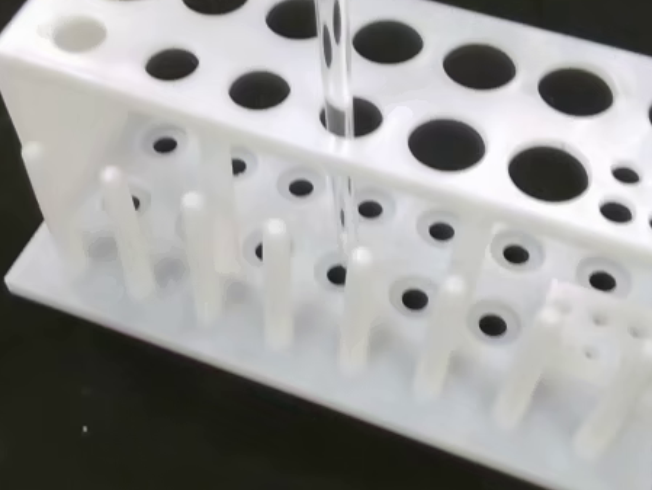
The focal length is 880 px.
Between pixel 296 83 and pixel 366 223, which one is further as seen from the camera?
pixel 366 223

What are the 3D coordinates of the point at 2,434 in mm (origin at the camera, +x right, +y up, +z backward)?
(-107, -62, -288)

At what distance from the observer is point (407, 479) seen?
0.929 feet

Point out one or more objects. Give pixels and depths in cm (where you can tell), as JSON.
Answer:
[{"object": "white test tube rack", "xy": [45, 112], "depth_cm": 28.2}, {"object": "clear glass rod", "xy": [330, 50]}]

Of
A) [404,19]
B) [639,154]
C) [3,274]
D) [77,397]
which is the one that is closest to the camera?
[639,154]

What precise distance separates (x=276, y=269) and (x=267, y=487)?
0.07 metres

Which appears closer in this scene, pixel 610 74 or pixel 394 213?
pixel 610 74

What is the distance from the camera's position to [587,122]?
0.25m

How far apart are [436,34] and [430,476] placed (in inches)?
5.43

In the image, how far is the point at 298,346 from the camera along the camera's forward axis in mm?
302

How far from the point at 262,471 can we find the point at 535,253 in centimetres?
12.8

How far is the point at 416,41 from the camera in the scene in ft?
0.91

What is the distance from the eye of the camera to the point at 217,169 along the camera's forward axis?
0.27 m

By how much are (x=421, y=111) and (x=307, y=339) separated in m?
0.09

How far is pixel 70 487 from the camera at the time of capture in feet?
0.91

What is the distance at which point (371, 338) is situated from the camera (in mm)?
304

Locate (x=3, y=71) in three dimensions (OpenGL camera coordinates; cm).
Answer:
(-9.7, 5.2, -26.8)

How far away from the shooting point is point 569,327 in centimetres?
29.8
